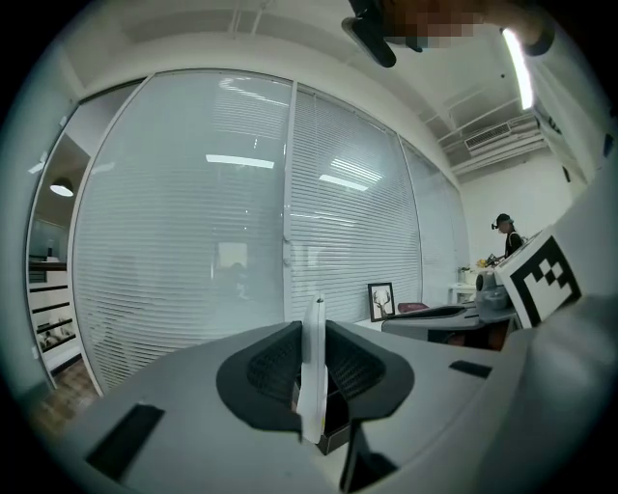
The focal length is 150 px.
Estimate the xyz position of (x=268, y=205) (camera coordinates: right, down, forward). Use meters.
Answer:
(-0.179, -0.189, 0.595)

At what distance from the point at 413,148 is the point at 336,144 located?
122.9 centimetres

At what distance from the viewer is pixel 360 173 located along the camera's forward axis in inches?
33.29

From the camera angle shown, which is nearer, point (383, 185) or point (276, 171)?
point (276, 171)

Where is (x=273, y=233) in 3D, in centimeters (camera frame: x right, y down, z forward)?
(-15.4, -6.3, 59.4)

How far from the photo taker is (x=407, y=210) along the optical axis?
1016 millimetres

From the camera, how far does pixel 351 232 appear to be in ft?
2.51

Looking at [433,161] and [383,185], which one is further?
[433,161]

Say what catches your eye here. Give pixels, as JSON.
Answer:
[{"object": "slim white remote control", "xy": [314, 372]}]

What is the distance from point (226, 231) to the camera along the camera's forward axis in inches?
20.42

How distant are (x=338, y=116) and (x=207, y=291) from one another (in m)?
1.34

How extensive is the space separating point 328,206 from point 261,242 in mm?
378

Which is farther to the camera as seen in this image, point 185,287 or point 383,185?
point 383,185

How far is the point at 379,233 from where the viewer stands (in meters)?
0.85

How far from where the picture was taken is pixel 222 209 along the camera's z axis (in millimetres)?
517

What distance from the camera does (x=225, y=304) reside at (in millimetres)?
494

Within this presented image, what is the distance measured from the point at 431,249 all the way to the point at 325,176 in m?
1.16

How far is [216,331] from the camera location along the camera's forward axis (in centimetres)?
46.7
